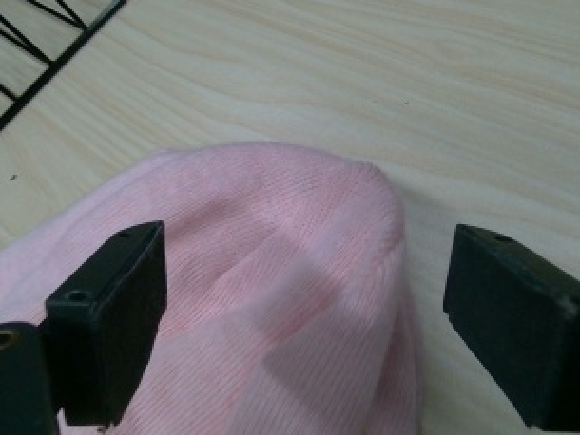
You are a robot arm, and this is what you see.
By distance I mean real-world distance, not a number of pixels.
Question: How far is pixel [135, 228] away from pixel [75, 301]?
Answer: 3.0 centimetres

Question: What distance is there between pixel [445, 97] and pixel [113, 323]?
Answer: 16.6 centimetres

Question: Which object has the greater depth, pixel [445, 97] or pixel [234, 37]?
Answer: pixel [234, 37]

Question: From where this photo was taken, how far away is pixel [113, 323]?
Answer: 6.7 centimetres

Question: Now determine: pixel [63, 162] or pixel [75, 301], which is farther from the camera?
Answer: pixel [63, 162]

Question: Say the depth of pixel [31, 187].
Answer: 21.6 centimetres

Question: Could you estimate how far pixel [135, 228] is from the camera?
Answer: 9.1 centimetres

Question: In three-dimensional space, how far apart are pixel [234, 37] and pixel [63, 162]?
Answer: 11.7 centimetres

